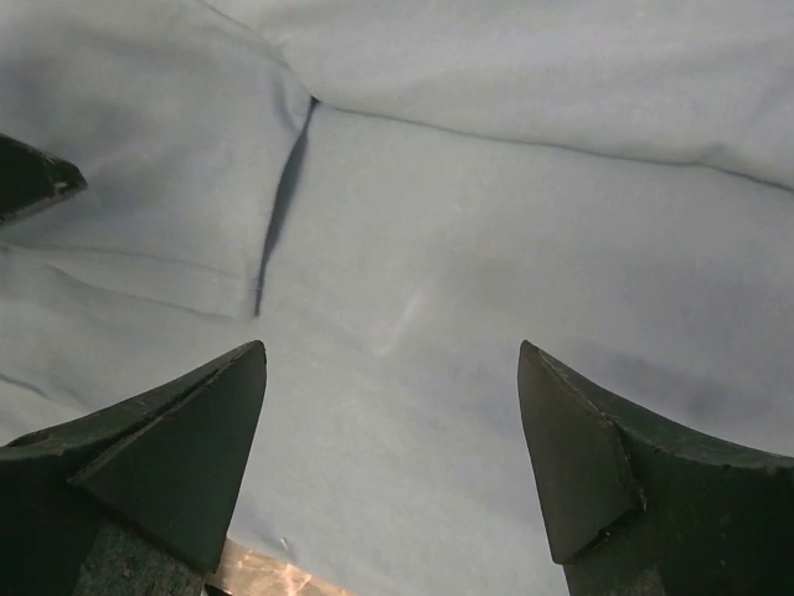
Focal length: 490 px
- The gripper needs to line up with the cloth located at <175, 111>; what side-to-side move does that take? Measure in inches.
- Just about 4.6 in to the left.
- How far ahead of your fingertips is the cloth located at <175, 111>, counting only the way the gripper faces? Measure in inches.
- 6.0 in more.
